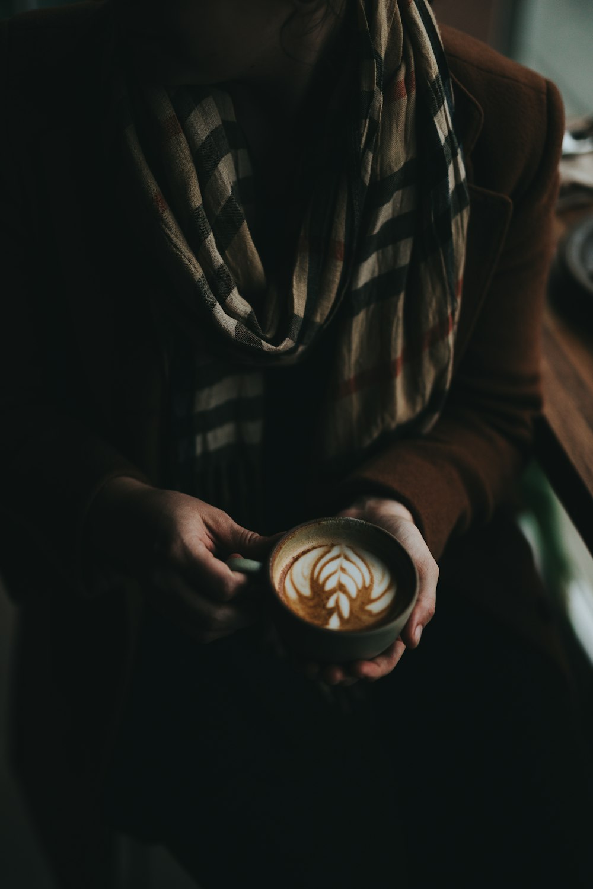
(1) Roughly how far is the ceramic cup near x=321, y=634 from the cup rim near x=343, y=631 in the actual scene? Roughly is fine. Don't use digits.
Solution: Fourteen millimetres.
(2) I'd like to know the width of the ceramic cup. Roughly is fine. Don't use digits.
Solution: Ninety-six millimetres.
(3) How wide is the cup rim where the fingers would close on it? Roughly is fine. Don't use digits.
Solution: Ninety-five millimetres.
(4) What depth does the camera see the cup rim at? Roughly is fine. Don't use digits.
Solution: Five hundred eighty-six millimetres.
